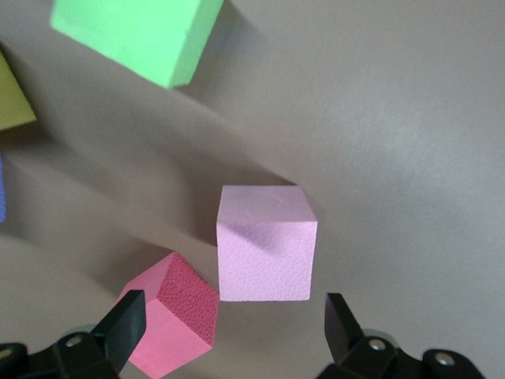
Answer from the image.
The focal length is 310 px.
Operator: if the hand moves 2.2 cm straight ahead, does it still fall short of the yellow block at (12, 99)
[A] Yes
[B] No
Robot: A
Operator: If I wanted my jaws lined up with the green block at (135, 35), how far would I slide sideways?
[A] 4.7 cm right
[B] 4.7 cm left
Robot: B
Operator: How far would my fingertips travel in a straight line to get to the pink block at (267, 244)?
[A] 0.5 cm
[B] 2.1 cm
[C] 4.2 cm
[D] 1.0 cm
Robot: C
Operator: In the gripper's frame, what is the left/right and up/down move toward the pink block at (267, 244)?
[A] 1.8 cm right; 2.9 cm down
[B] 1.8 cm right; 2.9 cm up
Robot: B
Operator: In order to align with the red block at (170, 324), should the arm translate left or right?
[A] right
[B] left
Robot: B
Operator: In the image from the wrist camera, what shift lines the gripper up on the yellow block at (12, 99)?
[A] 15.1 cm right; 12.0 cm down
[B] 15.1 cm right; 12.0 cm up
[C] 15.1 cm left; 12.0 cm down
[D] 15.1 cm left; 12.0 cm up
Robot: D
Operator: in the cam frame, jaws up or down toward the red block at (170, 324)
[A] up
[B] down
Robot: B
